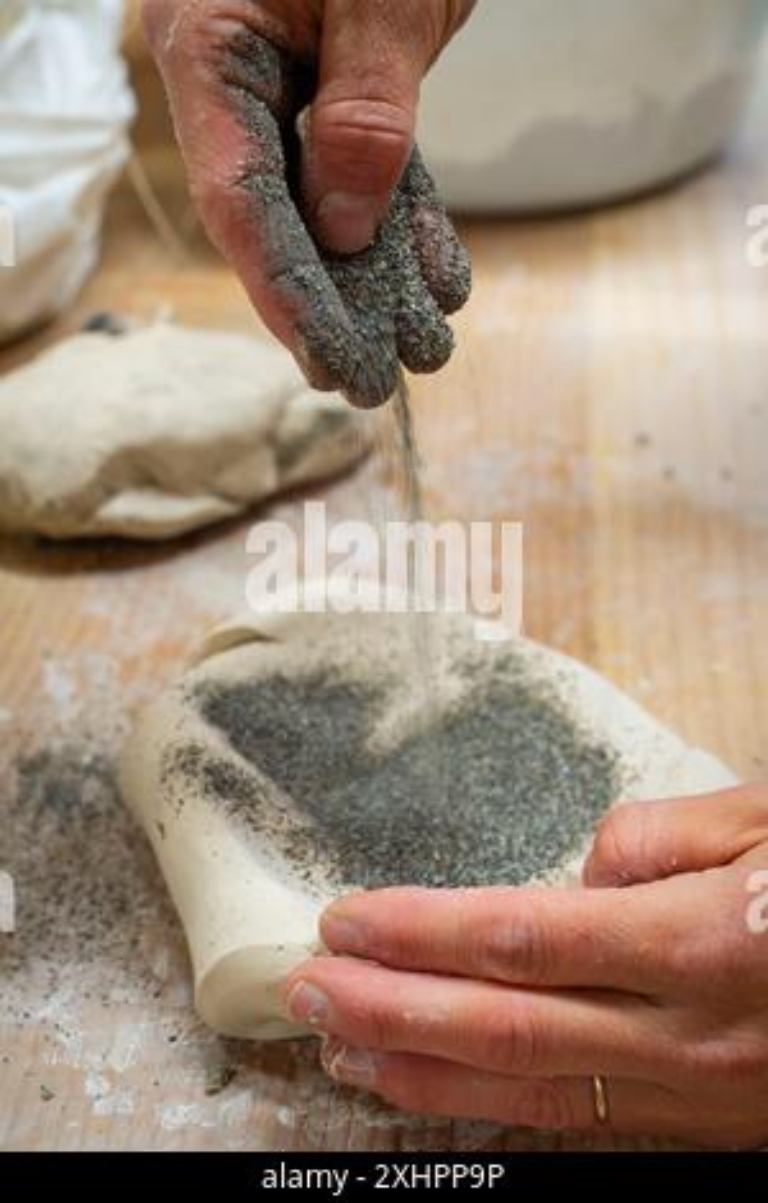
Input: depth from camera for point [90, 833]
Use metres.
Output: Point [90, 833] sits about 0.549 m away.
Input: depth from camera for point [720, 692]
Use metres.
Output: Point [720, 692] sits about 0.596 m away.
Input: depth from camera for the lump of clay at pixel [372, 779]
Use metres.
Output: The lump of clay at pixel [372, 779] sits about 0.529 m away.
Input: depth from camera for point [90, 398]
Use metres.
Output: Point [90, 398] sits about 0.661 m away.
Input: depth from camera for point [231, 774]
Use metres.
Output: Point [231, 774] sits about 0.522 m away.
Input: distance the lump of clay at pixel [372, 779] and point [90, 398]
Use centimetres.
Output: Around 18.4 cm.
